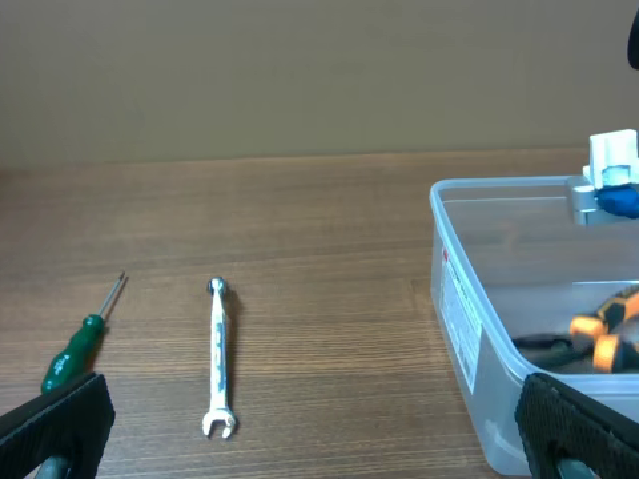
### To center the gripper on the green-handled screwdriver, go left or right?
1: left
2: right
1: left

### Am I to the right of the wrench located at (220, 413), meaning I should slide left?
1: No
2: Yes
2: Yes

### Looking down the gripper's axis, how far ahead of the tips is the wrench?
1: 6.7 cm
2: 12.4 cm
2: 12.4 cm

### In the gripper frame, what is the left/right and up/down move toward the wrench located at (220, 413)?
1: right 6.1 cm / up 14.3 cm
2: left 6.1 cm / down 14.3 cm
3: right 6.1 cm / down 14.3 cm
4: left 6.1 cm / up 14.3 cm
2: left 6.1 cm / down 14.3 cm

